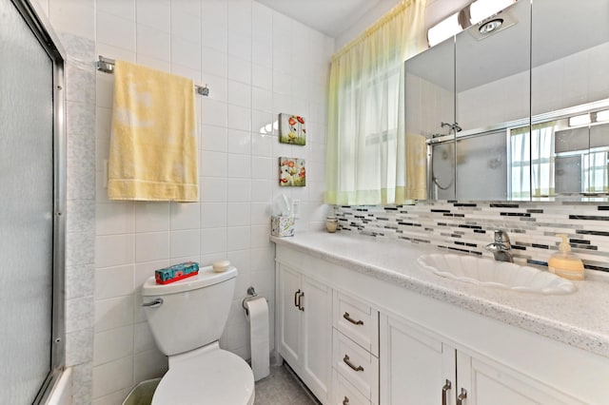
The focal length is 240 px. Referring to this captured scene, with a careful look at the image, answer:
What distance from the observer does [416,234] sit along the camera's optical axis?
1.42 metres

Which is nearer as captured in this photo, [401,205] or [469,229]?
[469,229]

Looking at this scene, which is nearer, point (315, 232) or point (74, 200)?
point (74, 200)

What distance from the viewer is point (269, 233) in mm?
1693

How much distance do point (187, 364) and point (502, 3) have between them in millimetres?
2132

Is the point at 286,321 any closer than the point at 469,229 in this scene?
No

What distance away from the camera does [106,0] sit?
1211mm

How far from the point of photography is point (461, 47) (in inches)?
47.4

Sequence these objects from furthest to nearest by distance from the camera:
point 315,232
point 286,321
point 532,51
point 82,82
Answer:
point 315,232 → point 286,321 → point 82,82 → point 532,51

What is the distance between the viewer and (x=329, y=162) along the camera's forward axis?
6.35 feet

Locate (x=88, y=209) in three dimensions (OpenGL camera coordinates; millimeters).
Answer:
(-1047, -35, -1171)

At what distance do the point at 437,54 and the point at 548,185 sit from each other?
0.85 m

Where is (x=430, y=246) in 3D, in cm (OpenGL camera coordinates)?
(69, -24, -133)

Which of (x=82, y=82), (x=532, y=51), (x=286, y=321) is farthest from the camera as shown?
(x=286, y=321)

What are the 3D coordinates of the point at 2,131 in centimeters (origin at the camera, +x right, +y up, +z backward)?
(-94, 22, -75)

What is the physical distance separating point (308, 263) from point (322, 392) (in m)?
0.65

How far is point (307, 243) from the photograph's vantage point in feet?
4.67

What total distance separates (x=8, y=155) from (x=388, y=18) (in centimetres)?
190

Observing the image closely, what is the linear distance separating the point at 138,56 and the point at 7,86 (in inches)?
26.0

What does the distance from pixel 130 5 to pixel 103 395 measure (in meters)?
1.99

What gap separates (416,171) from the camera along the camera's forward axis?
4.52 ft

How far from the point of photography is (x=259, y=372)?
149 cm

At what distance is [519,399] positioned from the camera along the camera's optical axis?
605 mm
